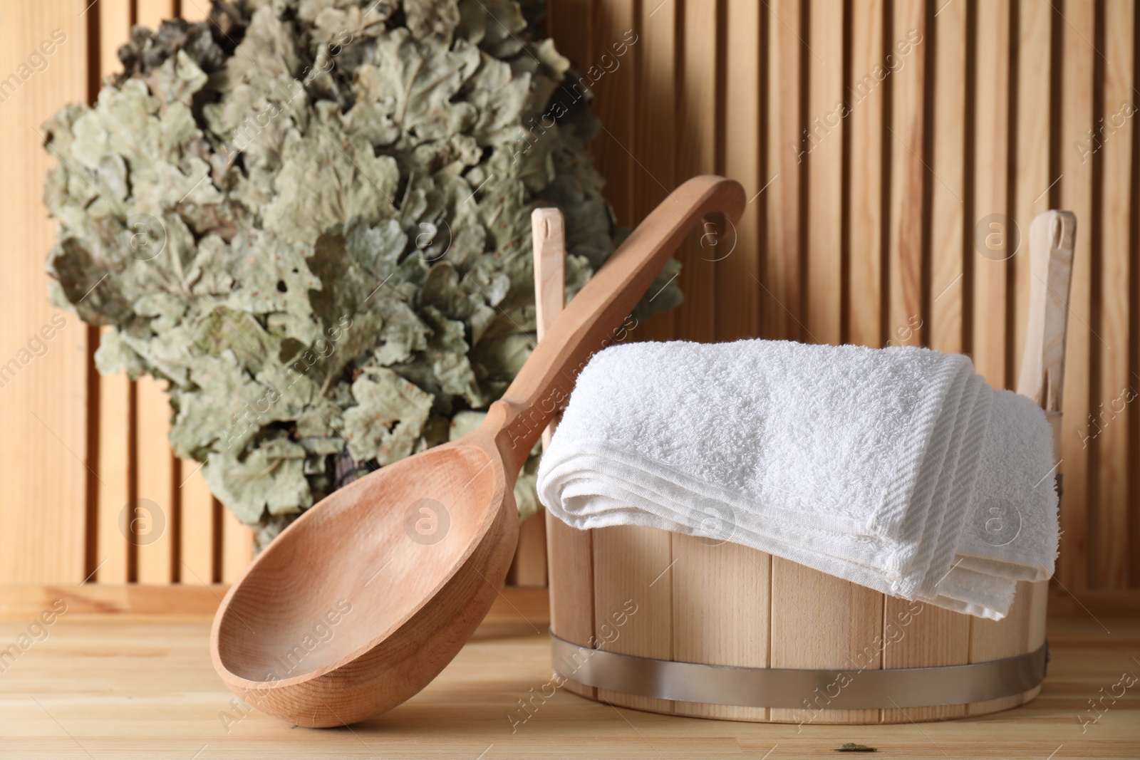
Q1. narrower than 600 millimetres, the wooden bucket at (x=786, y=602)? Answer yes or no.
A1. yes

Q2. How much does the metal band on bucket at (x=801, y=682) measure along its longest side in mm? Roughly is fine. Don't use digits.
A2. two hundred forty-three millimetres

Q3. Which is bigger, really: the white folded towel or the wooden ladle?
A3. the wooden ladle

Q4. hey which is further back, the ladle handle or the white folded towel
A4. the ladle handle

